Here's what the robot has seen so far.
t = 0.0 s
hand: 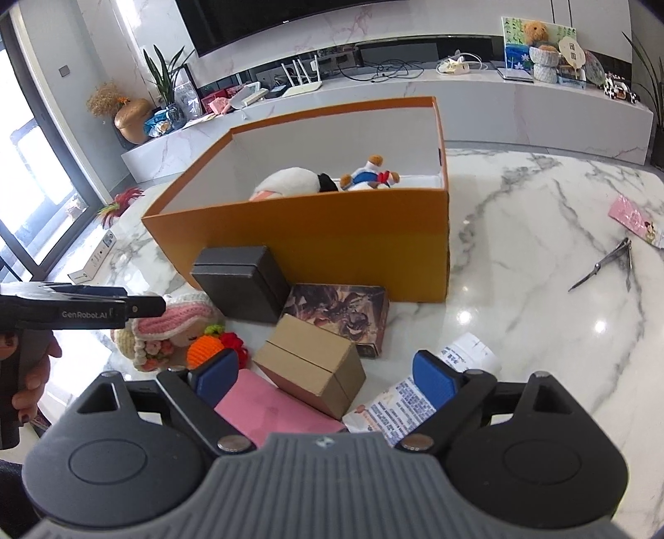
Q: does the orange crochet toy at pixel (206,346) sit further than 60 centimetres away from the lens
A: Nope.
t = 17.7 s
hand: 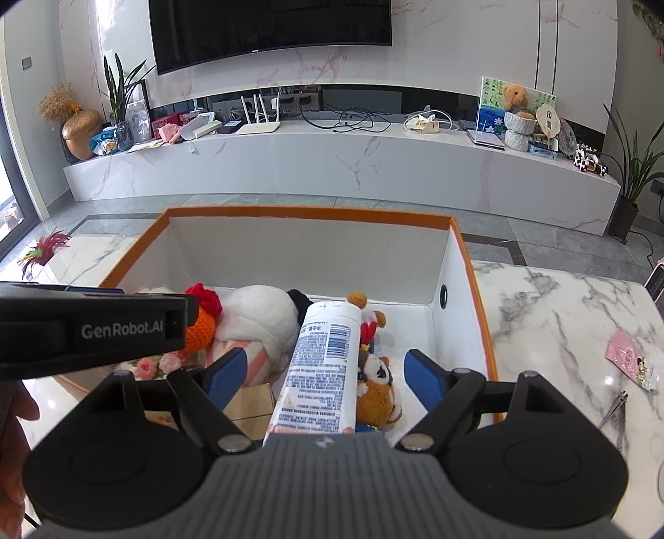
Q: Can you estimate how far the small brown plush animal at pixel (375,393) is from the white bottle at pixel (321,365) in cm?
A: 4 centimetres.
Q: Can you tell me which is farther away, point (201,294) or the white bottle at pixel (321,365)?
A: Point (201,294).
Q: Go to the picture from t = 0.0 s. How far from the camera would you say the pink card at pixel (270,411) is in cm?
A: 21 centimetres.
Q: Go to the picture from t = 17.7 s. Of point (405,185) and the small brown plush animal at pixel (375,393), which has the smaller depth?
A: The small brown plush animal at pixel (375,393).
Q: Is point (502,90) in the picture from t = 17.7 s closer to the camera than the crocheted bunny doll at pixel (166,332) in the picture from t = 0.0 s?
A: Nope.
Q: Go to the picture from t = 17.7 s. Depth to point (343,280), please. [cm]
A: 32 centimetres.
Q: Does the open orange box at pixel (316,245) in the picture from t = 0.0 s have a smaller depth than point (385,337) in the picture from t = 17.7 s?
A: Yep.
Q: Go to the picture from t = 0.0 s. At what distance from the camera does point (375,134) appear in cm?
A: 36 centimetres.
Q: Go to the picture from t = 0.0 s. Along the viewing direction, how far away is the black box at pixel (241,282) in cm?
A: 25 centimetres.
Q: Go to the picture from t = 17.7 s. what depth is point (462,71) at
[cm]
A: 106 centimetres.
